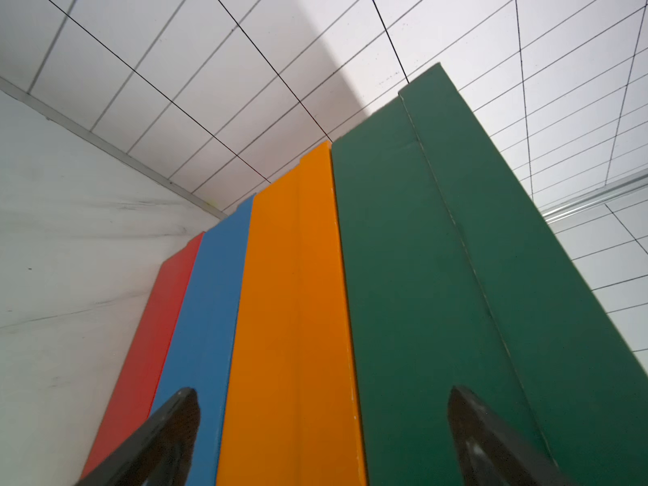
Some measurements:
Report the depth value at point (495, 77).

47 centimeters

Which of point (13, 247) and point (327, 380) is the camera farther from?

Point (13, 247)

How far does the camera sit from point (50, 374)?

30 centimeters

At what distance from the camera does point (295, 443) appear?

16 centimeters

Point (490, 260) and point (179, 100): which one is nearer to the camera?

Point (490, 260)

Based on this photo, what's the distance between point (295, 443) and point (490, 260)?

15 centimeters

